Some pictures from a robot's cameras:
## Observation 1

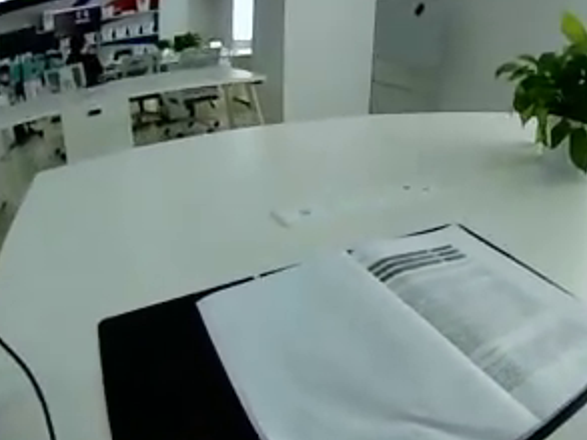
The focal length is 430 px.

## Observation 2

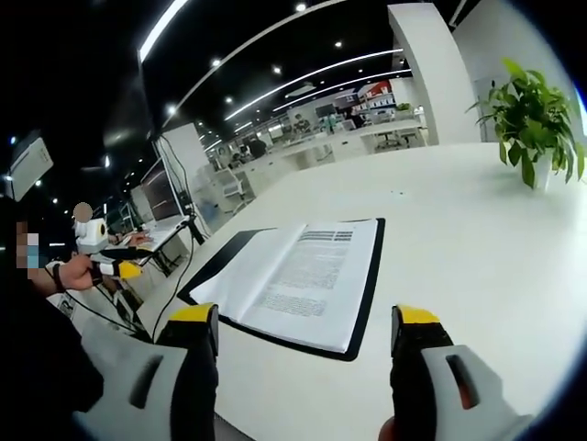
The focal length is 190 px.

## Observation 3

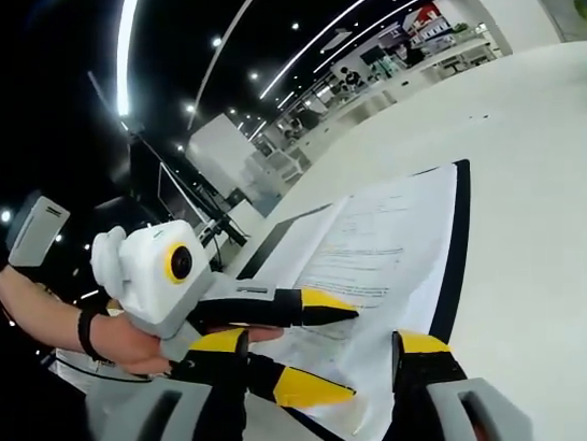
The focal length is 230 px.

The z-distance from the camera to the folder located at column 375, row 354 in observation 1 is 0.346 meters.
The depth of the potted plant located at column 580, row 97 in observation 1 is 0.744 meters.
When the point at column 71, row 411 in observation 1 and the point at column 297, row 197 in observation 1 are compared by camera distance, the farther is the point at column 297, row 197 in observation 1.
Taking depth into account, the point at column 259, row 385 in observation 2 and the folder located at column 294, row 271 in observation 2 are 0.216 meters apart.
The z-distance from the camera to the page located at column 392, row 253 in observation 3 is 0.199 meters.
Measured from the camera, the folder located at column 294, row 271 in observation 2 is 0.358 meters away.
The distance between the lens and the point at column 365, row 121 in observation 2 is 4.119 meters.
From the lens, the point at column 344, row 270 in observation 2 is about 0.314 meters away.
